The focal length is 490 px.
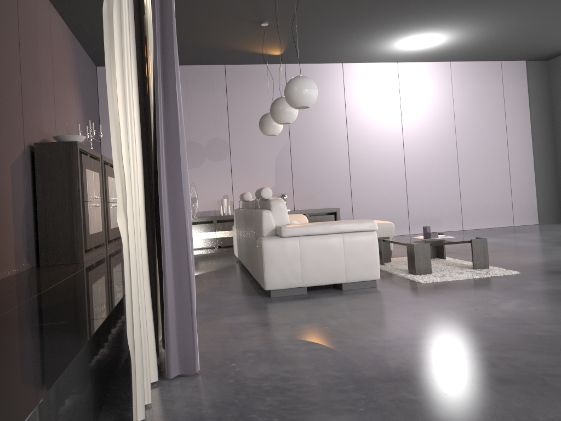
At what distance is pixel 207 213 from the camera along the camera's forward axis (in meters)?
7.78

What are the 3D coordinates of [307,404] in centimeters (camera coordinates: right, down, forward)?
(9, 78, 173)

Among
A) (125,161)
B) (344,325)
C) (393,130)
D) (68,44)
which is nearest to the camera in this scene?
(125,161)

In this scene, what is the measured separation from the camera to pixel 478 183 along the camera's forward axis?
863cm

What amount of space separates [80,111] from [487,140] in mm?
6750

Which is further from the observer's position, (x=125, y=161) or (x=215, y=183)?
(x=215, y=183)

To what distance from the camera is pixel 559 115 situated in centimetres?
880

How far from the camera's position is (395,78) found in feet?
27.7

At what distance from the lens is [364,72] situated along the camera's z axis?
8339 mm

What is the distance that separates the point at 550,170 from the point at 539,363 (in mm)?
8020

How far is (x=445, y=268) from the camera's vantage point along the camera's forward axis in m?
4.47

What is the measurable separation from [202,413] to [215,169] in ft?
20.5

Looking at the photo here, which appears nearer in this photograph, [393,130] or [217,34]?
[217,34]

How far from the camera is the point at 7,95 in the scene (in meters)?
3.79

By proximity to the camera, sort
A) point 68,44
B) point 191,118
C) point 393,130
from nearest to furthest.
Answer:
point 68,44 → point 191,118 → point 393,130

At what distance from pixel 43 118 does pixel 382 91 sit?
5.57 metres

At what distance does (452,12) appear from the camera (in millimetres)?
6248

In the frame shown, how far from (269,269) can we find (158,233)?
133 cm

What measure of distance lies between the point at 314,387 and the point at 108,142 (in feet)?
21.3

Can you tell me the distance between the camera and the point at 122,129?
171 centimetres

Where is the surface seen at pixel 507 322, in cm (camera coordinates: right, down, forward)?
(123, 73, 262)

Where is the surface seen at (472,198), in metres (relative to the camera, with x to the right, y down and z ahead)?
(3.40, 0.22, 8.60)

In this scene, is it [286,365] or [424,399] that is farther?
[286,365]
